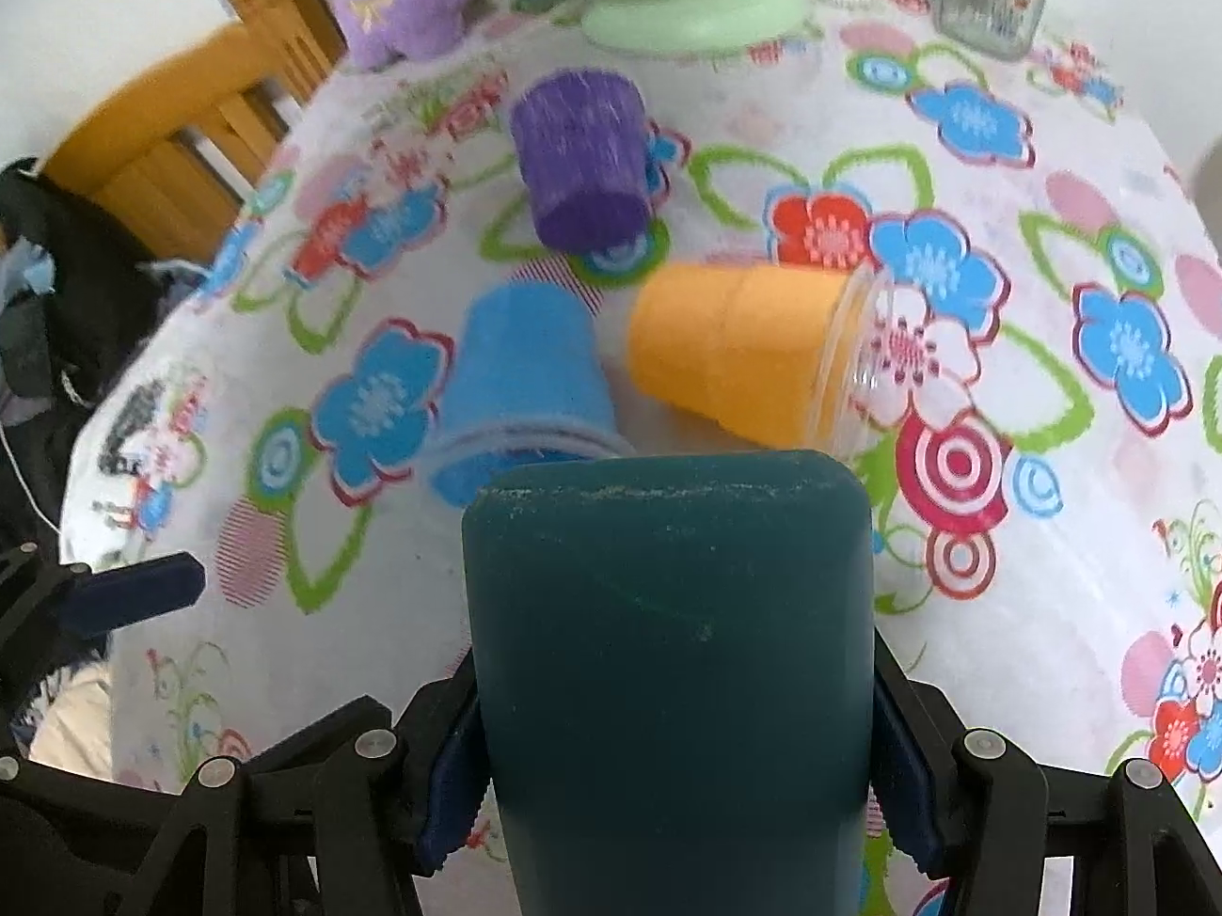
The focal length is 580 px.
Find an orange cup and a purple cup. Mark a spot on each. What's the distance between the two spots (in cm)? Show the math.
Orange cup: at (761, 348), depth ≈ 17.6 cm
Purple cup: at (579, 128), depth ≈ 22.0 cm
Offset in the image plane ≈ 13.5 cm
Depth offset = 22.0 - 17.6 = 4.4 cm
Total distance = √(offset in the image plane² + depth offset²) = √(13.5² + 4.4²) = 14.2 cm
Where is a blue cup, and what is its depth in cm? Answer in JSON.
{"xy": [526, 395], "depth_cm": 17.0}
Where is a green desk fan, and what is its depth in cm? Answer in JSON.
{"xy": [683, 0], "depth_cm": 31.5}
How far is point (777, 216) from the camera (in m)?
0.266
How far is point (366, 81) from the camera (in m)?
0.372
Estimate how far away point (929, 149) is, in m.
0.275
